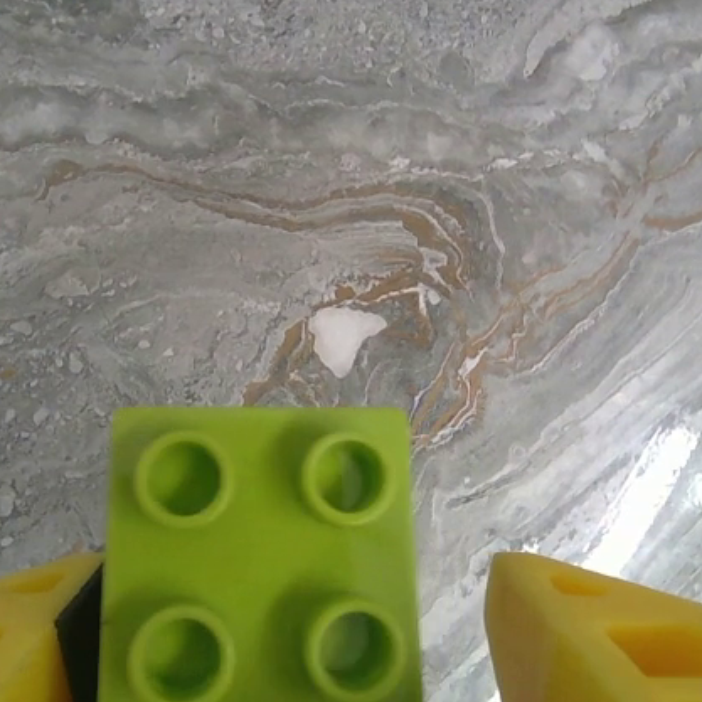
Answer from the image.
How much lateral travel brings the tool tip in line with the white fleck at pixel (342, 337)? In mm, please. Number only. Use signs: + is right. 10
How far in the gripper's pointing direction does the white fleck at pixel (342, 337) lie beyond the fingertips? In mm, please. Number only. 98
